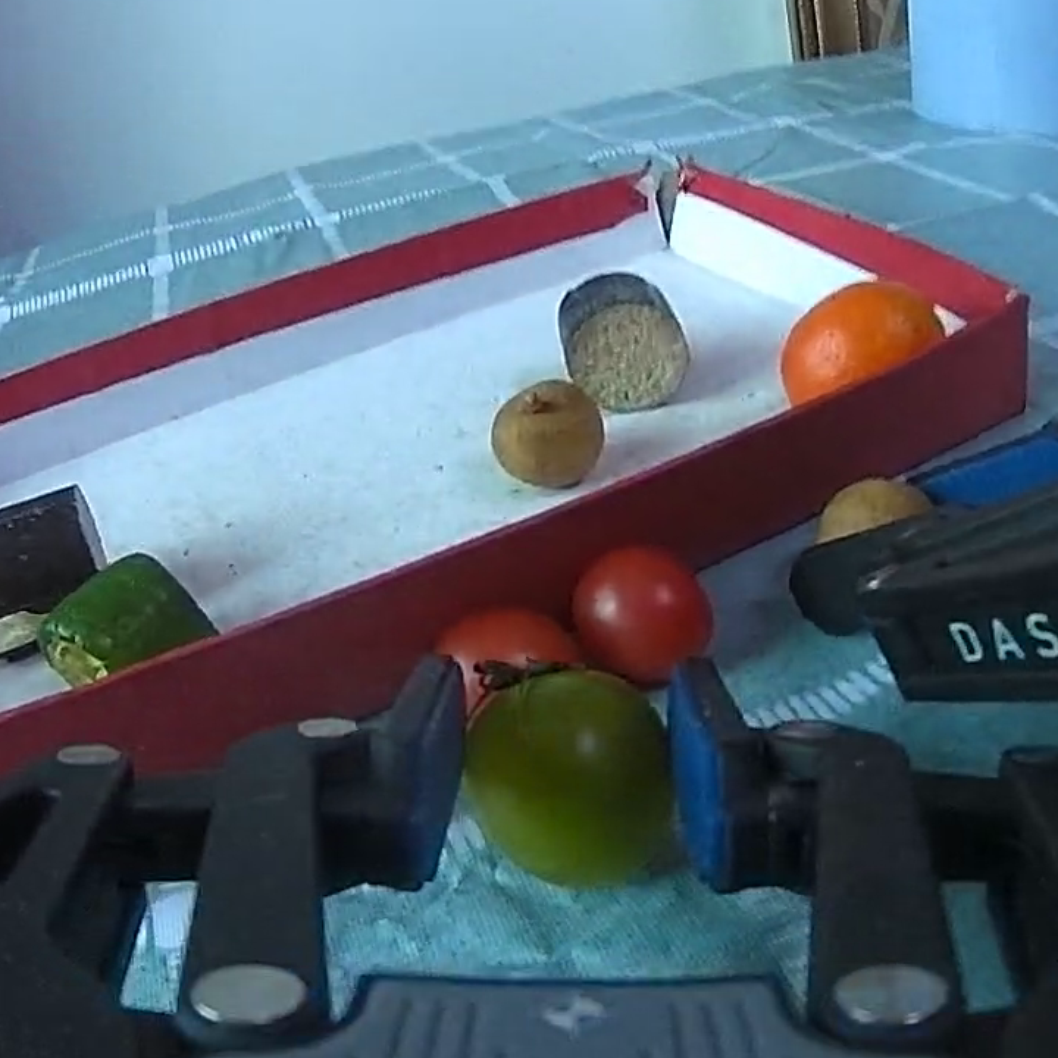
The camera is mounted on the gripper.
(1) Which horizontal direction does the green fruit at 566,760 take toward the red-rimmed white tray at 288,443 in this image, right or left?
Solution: Left
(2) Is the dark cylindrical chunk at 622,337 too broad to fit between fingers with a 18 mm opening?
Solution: Yes
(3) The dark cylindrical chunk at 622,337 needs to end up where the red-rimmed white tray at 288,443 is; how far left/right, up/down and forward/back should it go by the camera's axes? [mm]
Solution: 101 mm left, 30 mm down, 21 mm forward
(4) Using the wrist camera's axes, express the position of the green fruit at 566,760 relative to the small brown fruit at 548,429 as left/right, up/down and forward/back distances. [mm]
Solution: 5 mm right, 44 mm down, 126 mm back
